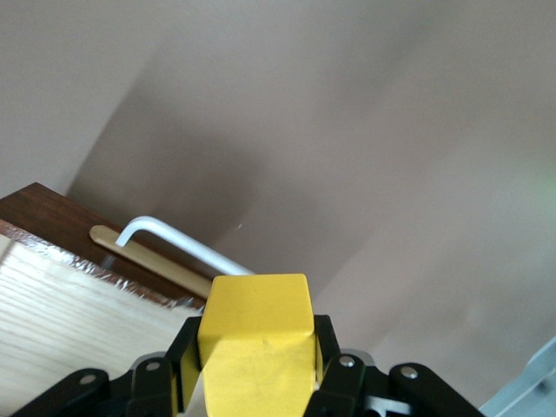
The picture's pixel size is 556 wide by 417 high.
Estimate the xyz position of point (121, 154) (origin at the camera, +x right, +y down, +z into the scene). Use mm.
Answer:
(-176, -62, 370)

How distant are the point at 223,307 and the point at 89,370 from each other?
61mm

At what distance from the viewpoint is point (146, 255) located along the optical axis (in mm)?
286

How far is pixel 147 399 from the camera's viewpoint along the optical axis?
91mm

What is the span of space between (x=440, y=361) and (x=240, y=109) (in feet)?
1.849

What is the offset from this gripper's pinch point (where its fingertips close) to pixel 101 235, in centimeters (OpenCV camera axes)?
(-13.2, -3.9, 10.3)

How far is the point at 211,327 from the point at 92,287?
0.726 ft

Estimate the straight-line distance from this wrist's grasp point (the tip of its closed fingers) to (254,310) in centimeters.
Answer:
1.5

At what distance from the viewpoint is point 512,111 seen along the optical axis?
42.8cm

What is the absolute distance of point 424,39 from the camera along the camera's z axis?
14.75 inches

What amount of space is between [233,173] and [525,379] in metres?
0.677

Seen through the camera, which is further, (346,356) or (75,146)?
(75,146)

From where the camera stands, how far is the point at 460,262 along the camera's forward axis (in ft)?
1.695

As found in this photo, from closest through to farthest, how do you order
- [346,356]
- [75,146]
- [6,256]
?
[346,356] < [6,256] < [75,146]

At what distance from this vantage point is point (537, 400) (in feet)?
2.032

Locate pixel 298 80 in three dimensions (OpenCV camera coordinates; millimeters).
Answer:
(20, -143, 371)

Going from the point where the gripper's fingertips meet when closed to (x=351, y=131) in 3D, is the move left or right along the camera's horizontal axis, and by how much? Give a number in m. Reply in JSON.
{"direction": "right", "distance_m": 0.097}

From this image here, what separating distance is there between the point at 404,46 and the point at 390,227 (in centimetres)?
22.8

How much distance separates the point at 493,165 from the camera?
1.495 ft

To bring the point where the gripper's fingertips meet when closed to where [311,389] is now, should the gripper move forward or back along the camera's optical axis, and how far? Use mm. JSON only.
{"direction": "back", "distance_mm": 18}

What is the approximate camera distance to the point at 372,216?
1.497 feet

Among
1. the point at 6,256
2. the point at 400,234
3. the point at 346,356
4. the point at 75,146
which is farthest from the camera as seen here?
the point at 400,234

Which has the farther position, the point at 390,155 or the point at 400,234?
the point at 400,234

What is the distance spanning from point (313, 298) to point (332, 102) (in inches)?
10.93

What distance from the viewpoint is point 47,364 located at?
1.071 feet

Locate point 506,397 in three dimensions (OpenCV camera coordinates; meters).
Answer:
(0.436, 0.362, 0.643)
